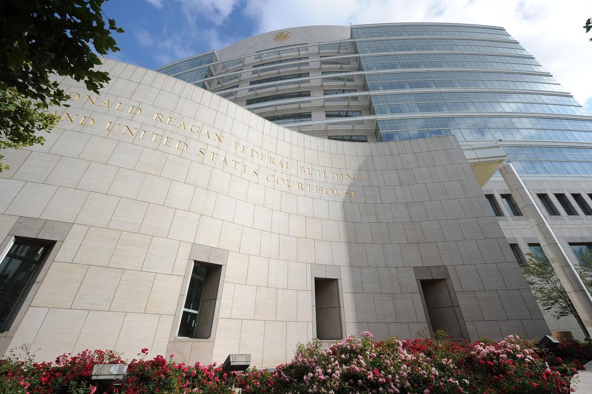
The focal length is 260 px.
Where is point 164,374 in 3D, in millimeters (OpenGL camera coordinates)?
(-3659, -4939, -7148)

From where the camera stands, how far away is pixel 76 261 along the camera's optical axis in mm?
8844

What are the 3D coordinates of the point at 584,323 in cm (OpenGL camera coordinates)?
(1353, -594, -1205)

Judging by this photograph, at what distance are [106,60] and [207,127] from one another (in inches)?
244

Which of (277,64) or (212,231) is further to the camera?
(277,64)

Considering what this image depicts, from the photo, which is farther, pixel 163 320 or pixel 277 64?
pixel 277 64

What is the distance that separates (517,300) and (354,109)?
3694 centimetres

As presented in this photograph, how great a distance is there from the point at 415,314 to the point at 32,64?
1513cm

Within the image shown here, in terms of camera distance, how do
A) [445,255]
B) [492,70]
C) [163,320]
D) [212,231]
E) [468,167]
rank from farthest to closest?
[492,70]
[468,167]
[445,255]
[212,231]
[163,320]

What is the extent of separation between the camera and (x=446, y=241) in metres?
14.2

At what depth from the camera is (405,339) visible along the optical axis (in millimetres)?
11227

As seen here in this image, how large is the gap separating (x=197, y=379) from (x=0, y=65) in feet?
27.6

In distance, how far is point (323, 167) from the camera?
55.3 ft

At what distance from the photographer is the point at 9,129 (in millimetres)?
8461

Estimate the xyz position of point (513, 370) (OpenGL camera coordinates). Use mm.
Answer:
(5920, -4730, -7016)

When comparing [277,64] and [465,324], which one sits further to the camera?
[277,64]

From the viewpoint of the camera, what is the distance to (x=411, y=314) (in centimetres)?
1234

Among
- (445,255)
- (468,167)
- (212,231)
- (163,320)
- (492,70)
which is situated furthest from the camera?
(492,70)

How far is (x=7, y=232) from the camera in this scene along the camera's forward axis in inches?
335

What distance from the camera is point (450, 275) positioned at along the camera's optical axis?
1328 cm

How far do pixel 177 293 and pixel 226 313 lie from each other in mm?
2082

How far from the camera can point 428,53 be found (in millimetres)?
49938

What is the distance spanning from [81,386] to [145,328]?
2536 millimetres
